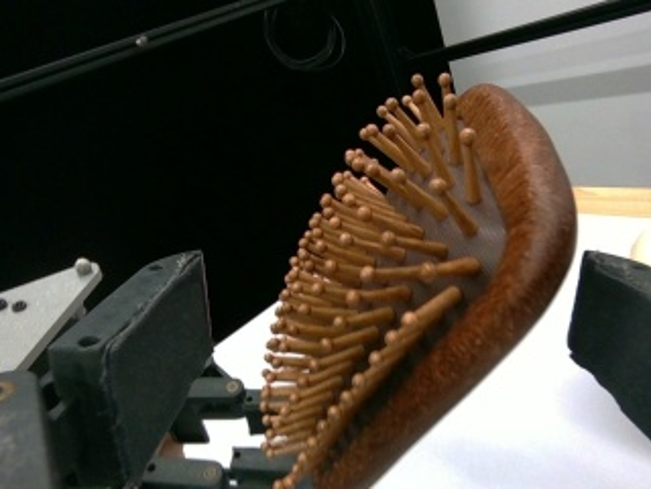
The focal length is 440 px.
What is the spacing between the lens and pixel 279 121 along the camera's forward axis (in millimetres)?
1405

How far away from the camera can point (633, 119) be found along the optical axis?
123.6 cm

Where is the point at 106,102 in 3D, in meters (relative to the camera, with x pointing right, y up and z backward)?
(-0.540, 0.351, -1.119)

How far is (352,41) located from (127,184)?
0.837m

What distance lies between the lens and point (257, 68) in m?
1.345

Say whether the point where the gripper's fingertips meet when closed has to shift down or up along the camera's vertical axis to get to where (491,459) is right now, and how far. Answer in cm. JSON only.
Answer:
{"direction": "down", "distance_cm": 11.9}

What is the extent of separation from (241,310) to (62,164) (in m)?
0.635

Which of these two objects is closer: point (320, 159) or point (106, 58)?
point (106, 58)

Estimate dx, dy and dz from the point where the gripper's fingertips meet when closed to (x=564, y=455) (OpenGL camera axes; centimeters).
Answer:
(11.8, -11.1, -12.5)

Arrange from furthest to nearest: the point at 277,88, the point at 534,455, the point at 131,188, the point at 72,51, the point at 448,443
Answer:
the point at 277,88
the point at 131,188
the point at 72,51
the point at 448,443
the point at 534,455

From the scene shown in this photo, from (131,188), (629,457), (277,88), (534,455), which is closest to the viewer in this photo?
(629,457)

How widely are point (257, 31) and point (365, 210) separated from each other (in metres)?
1.385

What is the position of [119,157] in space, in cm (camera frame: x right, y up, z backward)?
(-53.0, 22.3, -116.4)

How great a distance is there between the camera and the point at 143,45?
1100 mm

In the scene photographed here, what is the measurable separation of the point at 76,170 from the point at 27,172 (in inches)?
3.89

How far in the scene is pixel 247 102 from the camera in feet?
4.404

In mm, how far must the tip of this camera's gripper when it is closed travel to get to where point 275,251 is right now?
1361

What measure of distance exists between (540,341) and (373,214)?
258 millimetres

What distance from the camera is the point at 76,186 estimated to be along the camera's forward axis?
1124 mm

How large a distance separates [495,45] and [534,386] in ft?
3.633

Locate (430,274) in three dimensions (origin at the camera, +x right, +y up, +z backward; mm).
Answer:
(22, -6, -91)

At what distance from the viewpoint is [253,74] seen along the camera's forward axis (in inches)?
52.83

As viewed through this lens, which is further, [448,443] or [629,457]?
[448,443]

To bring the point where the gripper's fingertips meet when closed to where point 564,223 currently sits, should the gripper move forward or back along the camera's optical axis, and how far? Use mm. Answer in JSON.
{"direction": "back", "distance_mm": 40}

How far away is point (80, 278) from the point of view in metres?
0.172

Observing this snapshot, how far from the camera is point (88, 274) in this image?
6.86 inches

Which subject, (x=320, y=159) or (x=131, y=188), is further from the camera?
(x=320, y=159)
